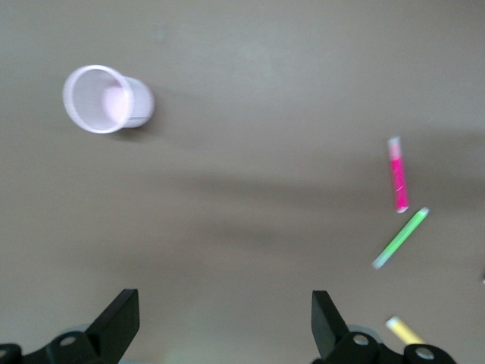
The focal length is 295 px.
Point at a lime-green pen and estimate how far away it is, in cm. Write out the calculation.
Location: (400, 238)
Opposite edges: (373, 267), (427, 207)
Span in the image = √((427 − 373)² + (267 − 207)²) = 81 px
True span ≈ 14.4 cm
Distance from the camera = focal length × true span ÷ span in the image = 295 × 14.4 ÷ 81 = 52.4 cm
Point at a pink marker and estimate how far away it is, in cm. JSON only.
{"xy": [397, 182], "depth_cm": 50.7}
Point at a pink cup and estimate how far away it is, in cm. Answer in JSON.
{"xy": [105, 98], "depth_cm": 48.4}
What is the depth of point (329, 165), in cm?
50.7
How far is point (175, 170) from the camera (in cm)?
51.6
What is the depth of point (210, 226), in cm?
53.9
